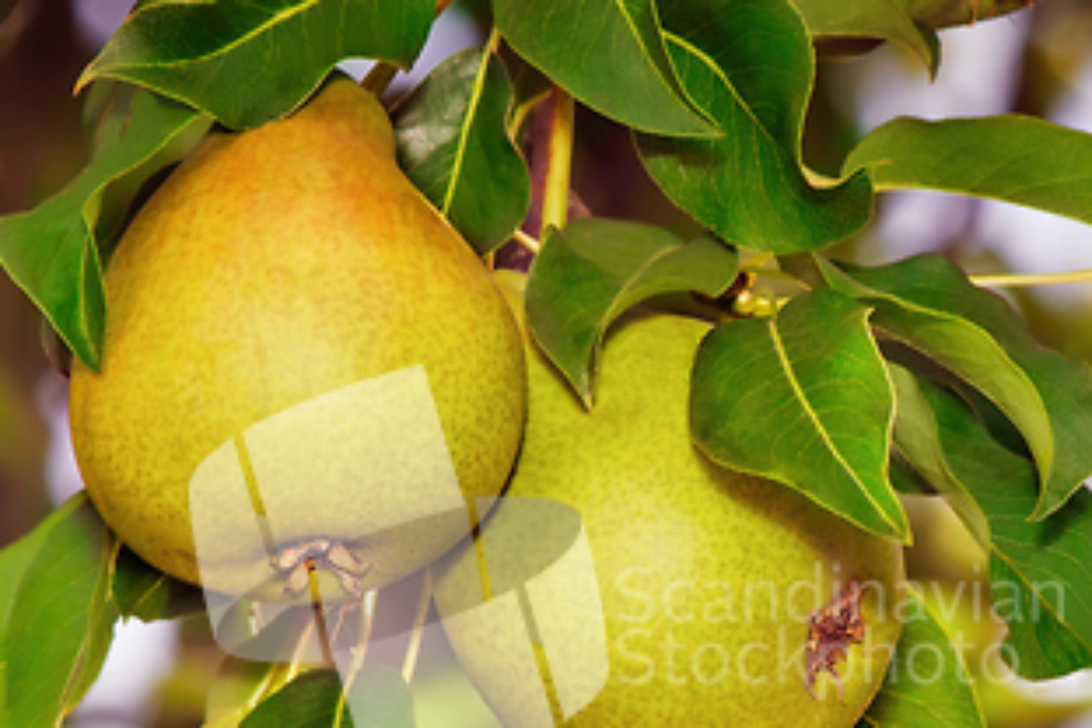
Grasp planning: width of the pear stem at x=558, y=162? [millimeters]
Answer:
Approx. 4 mm.
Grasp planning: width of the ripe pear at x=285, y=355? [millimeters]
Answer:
Approx. 76 mm.
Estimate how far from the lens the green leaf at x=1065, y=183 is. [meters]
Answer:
Approx. 0.263 m.
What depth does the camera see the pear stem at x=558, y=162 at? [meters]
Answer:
Approx. 0.292 m.
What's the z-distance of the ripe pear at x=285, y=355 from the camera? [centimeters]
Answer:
Approx. 22.8 cm.
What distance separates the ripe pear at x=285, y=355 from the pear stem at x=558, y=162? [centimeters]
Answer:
Approx. 8.6 cm.
